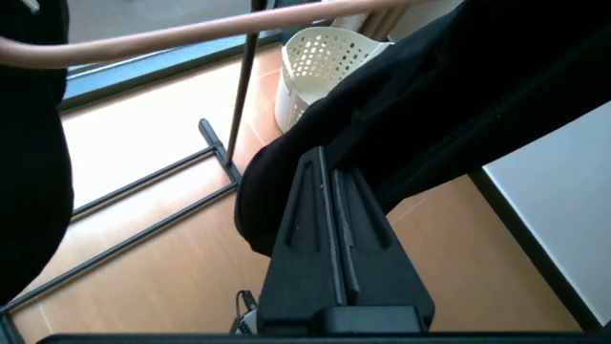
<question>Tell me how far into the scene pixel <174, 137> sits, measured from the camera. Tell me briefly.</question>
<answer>It's roughly 1169 millimetres from the lens.</answer>
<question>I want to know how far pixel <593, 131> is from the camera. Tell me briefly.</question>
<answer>That's 1058 millimetres.</answer>
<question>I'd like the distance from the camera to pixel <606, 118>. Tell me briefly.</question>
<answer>It's roughly 1018 millimetres from the lens.</answer>
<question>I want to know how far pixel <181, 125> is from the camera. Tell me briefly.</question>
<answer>I'd say 1197 millimetres.</answer>
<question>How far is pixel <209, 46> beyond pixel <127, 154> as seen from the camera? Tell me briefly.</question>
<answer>Roughly 225 millimetres farther from the camera.</answer>
